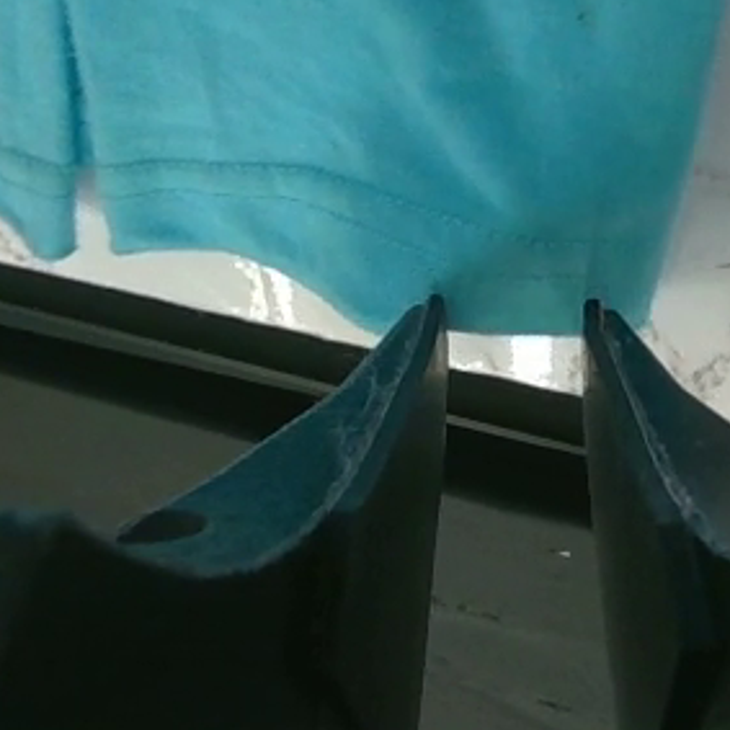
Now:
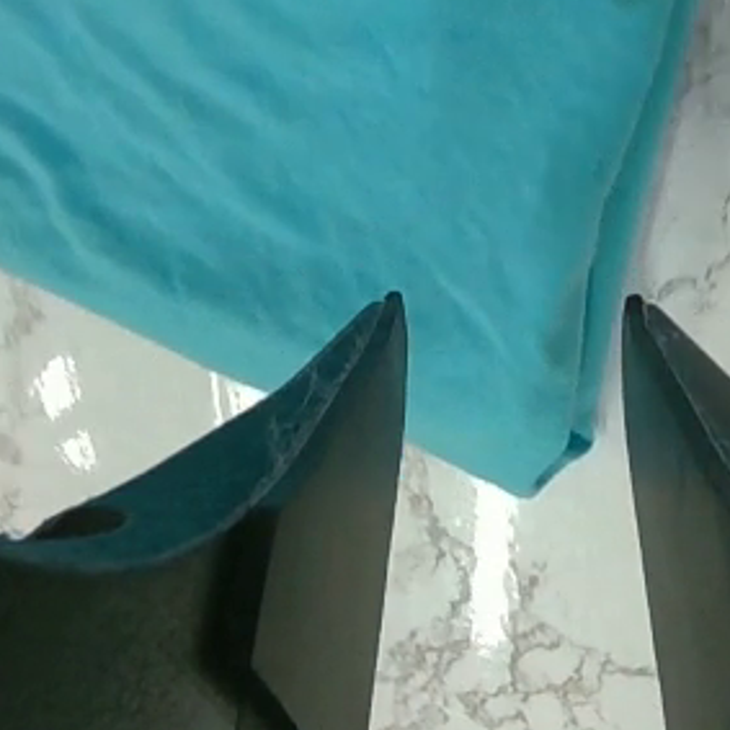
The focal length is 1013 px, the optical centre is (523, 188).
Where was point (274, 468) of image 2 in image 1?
on the gripper
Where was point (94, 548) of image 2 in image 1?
on the gripper
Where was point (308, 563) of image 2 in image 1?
on the gripper
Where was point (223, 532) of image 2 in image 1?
on the gripper
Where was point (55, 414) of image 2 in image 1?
out of view
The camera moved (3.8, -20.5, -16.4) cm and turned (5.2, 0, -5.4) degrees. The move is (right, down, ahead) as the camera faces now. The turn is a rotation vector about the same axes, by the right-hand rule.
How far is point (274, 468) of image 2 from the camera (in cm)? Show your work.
Match in image 1: it moves with the camera, so can't triangulate
Depth by eye: about 8.8 cm
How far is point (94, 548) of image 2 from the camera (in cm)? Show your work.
Match in image 1: it moves with the camera, so can't triangulate
Depth by eye: about 6.5 cm
